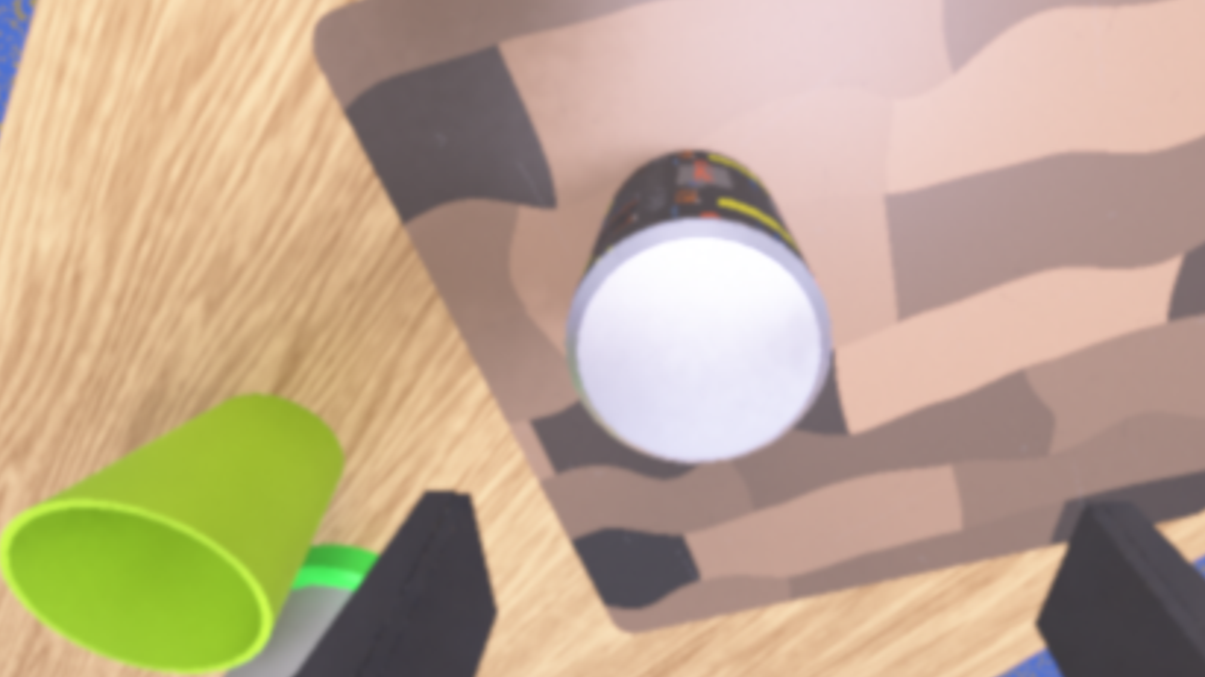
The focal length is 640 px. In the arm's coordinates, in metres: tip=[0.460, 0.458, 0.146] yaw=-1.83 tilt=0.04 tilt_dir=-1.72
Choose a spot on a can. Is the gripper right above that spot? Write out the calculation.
Can: pixel (696, 315)
Spot straight below the gripper: (728, 315)
Offset right in the image ≈ -0.009 m
Offset up in the image ≈ 0.000 m
Image right, in the arm's axes = (cos(yaw), sin(yaw)) = (cos(-1.83), sin(-1.83)) = (-0.256, -0.967)
Image up, in the arm's axes = (-sin(yaw), cos(yaw)) = (0.967, -0.256)
Move = offset right * image right + offset up * image up = -0.009 * (-0.256, -0.967) + 0.000 * (0.967, -0.256) = (0.002, 0.009) m
New position = tip + move = (0.460, 0.458) + (0.002, 0.009) = (0.462, 0.467) m
Distance to move = sqrt(0.002^2 + 0.009^2) = 0.009 m
Lined up (within 0.02 m)? 0.009 < 0.02, so yes
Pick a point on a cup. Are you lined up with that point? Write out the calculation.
Cup: pixel (162, 575)
Spot straight below the gripper: (728, 315)
Offset right in the image ≈ -0.242 m
Offset up in the image ≈ -0.142 m
Image right, in the arm's axes = (cos(yaw), sin(yaw)) = (cos(-1.83), sin(-1.83)) = (-0.256, -0.967)
Image up, in the arm's axes = (-sin(yaw), cos(yaw)) = (0.967, -0.256)
Move = offset right * image right + offset up * image up = -0.242 * (-0.256, -0.967) + (-0.142) * (0.967, -0.256) = (-0.075, 0.270) m
New position = tip + move = (0.460, 0.458) + (-0.075, 0.270) = (0.385, 0.728) m
Distance to move = sqrt((-0.075)^2 + 0.270^2) = 0.280 m
Lined up (within 0.02 m)? 0.280 >= 0.02, so no
